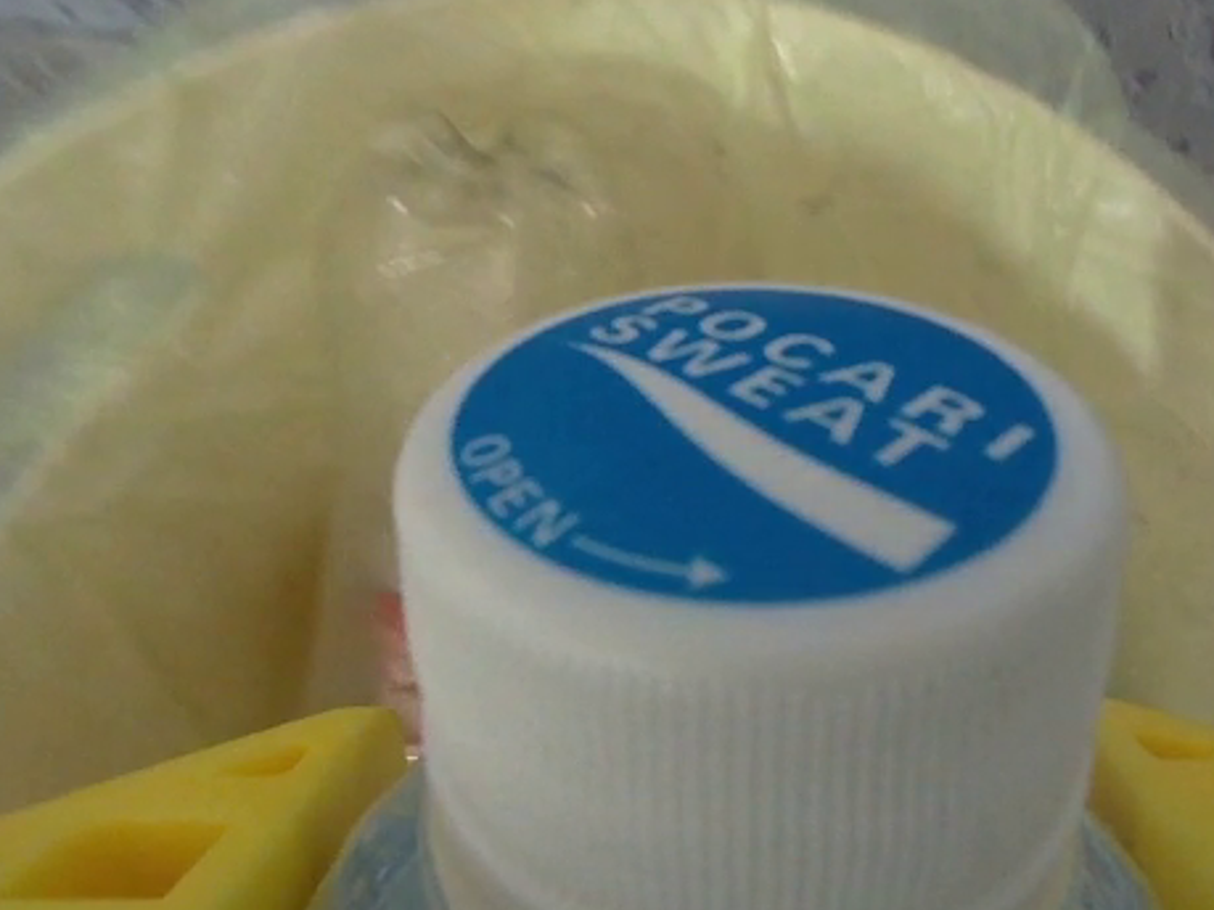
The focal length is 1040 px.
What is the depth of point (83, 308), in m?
0.204
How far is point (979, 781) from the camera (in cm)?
5.4
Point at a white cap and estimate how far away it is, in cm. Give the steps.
Position in the image: (760, 556)
Edges: (412, 642), (1113, 633)
Apparent size = sqrt((1113 - 412)^2 + (642 - 633)^2) = 701 px
True size: about 4.0 cm
Depth = focal length * true size / apparent size = 1040 * 4.0 / 701 = 5.9 cm
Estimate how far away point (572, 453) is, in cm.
6.2
